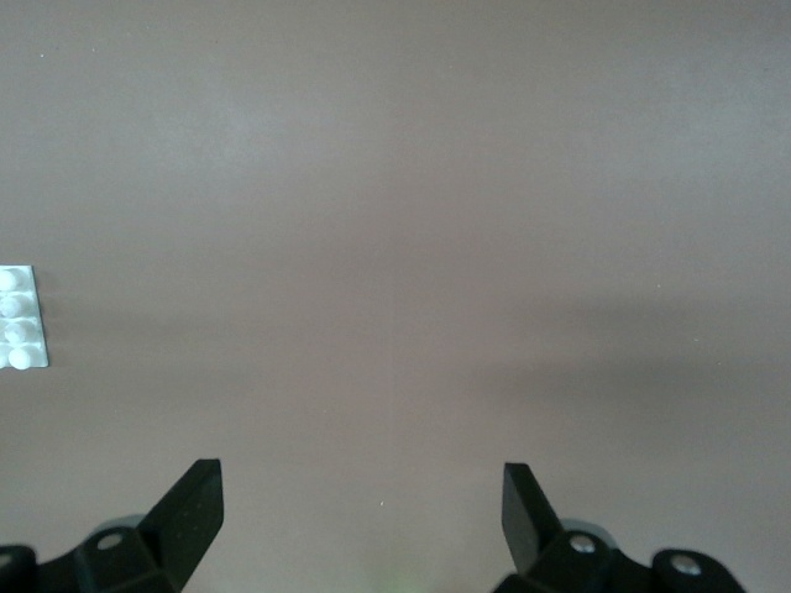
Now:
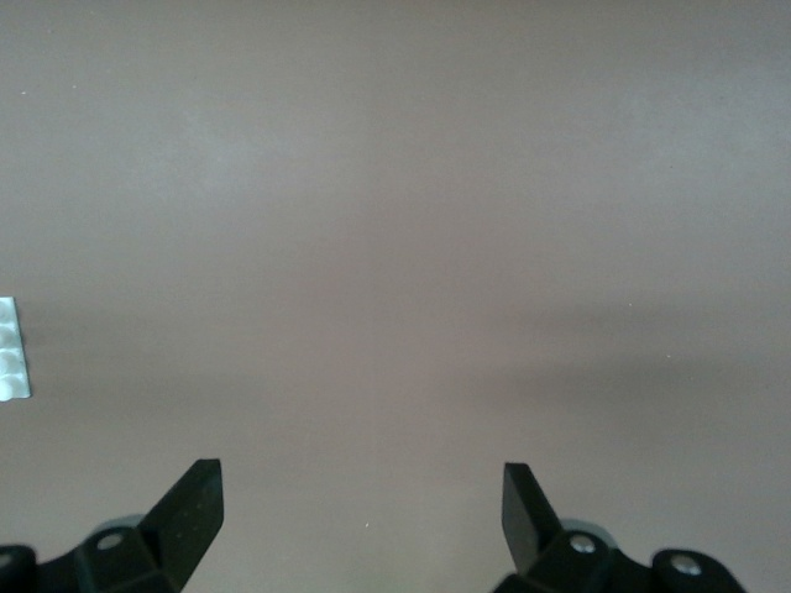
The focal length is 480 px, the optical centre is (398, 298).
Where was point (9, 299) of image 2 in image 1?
[27, 267]
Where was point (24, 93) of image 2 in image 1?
[42, 56]
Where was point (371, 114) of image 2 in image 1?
[396, 82]
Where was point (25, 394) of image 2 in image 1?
[43, 364]
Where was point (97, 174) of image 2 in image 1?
[115, 141]
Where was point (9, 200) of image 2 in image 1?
[27, 167]
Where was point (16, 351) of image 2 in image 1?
[34, 320]
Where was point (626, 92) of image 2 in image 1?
[663, 62]
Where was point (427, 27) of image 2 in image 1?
out of view
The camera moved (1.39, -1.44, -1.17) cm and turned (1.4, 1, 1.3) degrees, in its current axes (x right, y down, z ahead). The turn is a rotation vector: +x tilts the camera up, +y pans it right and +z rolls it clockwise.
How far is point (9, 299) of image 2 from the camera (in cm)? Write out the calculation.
Match in image 1: (27, 267)
Lens distortion: small
With the camera's turn undone = (27, 267) rotated by (-1.4, -1, -1.3) degrees = (13, 287)
Parallax in y = 287 - 299 = -12 px
Pixels from centre = 287 - 298 = -11 px
Depth = (focal length * move down - pixels from centre * move ahead) / parallax = (480 * (-1.44) - (-11) * (-1.17)) / (-12) = (-691.2 - 12.87) / (-12) = -704.07 / (-12) = 58.7 cm
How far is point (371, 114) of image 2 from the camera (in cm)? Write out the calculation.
Match in image 1: (396, 82)
Lens distortion: small
With the camera's turn undone = (396, 82) rotated by (-1.4, -1, -1.3) degrees = (383, 96)
Parallax in y = 96 - 114 = -18 px
Pixels from centre = 96 - 298 = -202 px
Depth = (focal length * move down - pixels from centre * move ahead) / parallax = (480 * (-1.44) - (-202) * (-1.17)) / (-18) = (-691.2 - 236.34) / (-18) = -927.54 / (-18) = 51.5 cm
